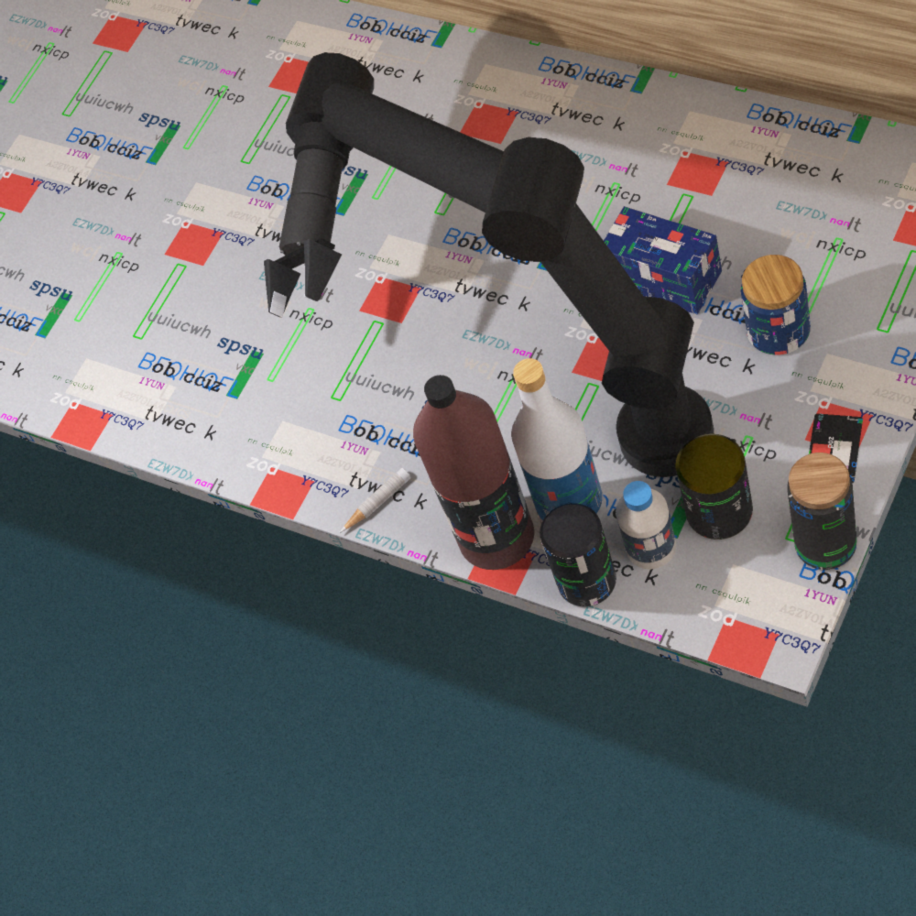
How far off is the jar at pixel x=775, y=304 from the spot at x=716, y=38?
0.42 metres

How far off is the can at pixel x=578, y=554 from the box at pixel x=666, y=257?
0.42 metres

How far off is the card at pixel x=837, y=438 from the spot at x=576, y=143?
0.55 metres

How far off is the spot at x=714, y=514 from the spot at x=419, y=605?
1.15 metres

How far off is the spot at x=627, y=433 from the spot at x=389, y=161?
0.41 metres

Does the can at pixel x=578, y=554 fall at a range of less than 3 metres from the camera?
Yep

